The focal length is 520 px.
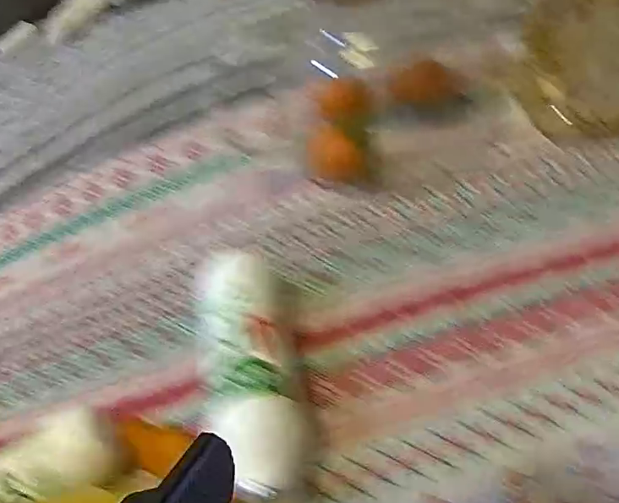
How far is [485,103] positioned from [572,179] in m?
0.097

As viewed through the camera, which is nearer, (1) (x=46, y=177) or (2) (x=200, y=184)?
(2) (x=200, y=184)

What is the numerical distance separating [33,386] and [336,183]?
8.65 inches

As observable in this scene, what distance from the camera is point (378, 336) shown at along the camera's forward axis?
23.1 cm

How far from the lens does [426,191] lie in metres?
0.289

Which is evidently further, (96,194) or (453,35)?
(96,194)

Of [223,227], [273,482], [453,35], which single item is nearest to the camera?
[273,482]

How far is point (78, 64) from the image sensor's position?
1.447ft

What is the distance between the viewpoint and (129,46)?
42.4 centimetres

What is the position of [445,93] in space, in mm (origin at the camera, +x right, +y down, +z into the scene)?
(87, -108, 334)

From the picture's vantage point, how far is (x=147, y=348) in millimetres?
267

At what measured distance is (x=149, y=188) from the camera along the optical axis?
36.0cm

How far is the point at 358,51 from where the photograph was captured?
25.7 centimetres

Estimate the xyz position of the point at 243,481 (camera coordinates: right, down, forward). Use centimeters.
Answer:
(-2.7, 7.9, 17.1)

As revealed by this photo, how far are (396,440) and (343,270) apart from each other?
97 millimetres

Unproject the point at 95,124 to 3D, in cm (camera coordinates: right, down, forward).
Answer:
(-18.4, -10.6, 40.6)

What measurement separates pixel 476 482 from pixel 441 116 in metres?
0.241

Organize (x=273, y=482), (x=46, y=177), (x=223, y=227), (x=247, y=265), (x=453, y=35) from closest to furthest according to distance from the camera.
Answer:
1. (x=273, y=482)
2. (x=247, y=265)
3. (x=453, y=35)
4. (x=223, y=227)
5. (x=46, y=177)

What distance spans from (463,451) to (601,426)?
5.6 cm

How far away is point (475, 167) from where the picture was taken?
29.4 cm

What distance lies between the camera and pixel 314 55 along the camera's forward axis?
0.266 metres

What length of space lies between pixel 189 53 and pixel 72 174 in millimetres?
135

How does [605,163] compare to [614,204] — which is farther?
[605,163]
